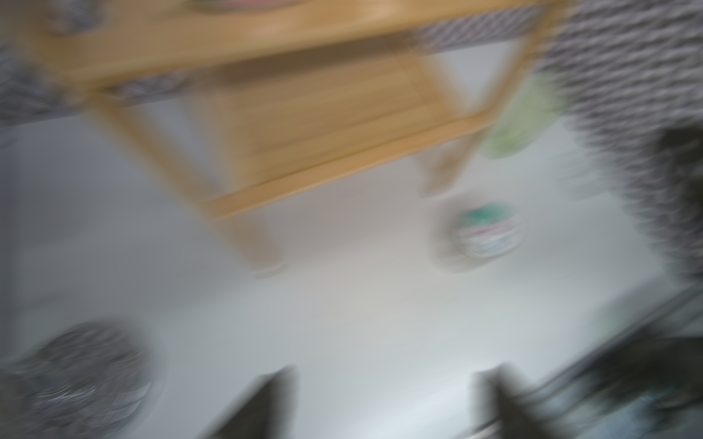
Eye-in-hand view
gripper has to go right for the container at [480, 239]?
Yes

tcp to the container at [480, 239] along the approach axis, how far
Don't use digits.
Two hundred sixty-five millimetres

